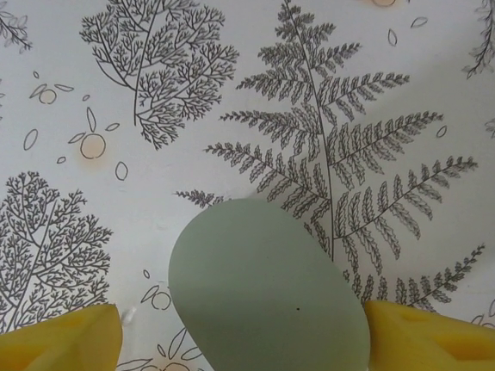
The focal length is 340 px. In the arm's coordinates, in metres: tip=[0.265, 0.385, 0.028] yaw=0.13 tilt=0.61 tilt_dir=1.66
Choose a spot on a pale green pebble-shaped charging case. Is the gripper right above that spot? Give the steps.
Pale green pebble-shaped charging case: pixel (269, 307)
Where the gripper would land: (240, 318)
Offset right in the picture ≈ 0.007 m
Offset up in the picture ≈ 0.005 m
Picture right, in the arm's axes = (cos(yaw), sin(yaw)) = (cos(0.13), sin(0.13)) = (0.992, 0.130)
Picture up, in the arm's axes = (-sin(yaw), cos(yaw)) = (-0.130, 0.992)
Move = offset right * picture right + offset up * picture up = 0.007 * (0.992, 0.130) + 0.005 * (-0.130, 0.992) = (0.006, 0.006) m
New position = tip + move = (0.265, 0.385) + (0.006, 0.006) = (0.271, 0.391) m
Distance to move = sqrt(0.006^2 + 0.006^2) = 0.008 m
Lined up (within 0.02 m)? 0.008 < 0.02, so yes
